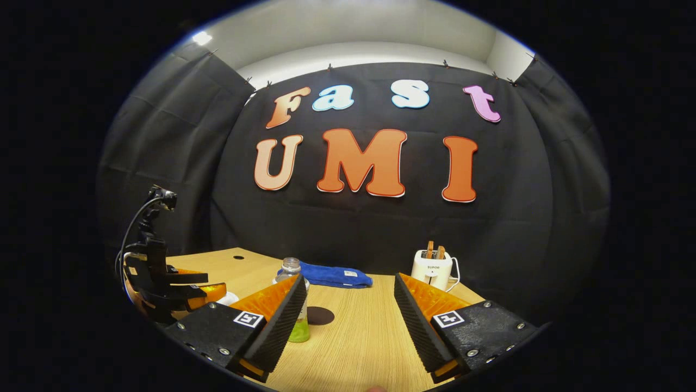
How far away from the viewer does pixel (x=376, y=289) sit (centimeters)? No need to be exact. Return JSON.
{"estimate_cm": 54}

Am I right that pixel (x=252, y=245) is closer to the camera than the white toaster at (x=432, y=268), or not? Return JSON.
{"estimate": false}

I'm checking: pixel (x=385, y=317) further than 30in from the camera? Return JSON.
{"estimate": false}

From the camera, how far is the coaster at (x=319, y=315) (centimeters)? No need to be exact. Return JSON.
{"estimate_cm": 35}

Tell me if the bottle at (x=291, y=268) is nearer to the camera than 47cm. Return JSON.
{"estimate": true}

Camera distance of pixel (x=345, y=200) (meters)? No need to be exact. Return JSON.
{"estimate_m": 0.69}

